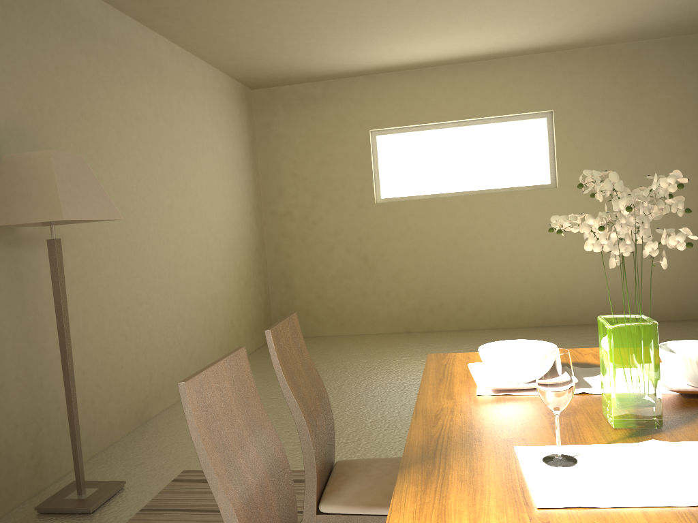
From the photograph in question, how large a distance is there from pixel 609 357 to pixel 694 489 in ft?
1.22

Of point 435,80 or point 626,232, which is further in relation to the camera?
point 435,80

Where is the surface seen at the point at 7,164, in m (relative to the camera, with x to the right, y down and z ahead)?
(-1.65, -0.47, 2.91)

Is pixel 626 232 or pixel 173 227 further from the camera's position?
pixel 173 227

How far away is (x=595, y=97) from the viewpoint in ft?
21.3

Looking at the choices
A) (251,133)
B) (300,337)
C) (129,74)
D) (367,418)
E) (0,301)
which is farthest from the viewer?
(251,133)

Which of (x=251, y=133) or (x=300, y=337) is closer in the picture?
(x=300, y=337)

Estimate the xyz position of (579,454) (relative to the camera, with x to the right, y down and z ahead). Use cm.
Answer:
(49, 41, 128)

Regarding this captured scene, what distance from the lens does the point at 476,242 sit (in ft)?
22.4

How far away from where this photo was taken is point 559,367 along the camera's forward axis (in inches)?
47.5

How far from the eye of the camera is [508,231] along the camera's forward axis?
6750mm

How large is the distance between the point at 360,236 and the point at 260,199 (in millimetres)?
1276

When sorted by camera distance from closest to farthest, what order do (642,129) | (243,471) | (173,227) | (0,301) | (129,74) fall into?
(243,471)
(0,301)
(129,74)
(173,227)
(642,129)

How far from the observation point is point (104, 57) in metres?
4.17

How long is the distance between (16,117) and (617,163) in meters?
5.69

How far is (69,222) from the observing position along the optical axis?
3.31 metres

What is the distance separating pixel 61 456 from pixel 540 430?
3.00m

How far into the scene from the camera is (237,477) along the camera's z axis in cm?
133

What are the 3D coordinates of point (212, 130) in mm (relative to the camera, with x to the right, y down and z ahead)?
(-1339, -1286, 5923)

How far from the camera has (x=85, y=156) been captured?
3.88m

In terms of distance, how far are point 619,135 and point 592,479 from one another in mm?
6101

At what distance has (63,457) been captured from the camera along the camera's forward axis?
3.48 metres

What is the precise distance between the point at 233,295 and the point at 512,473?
17.0ft
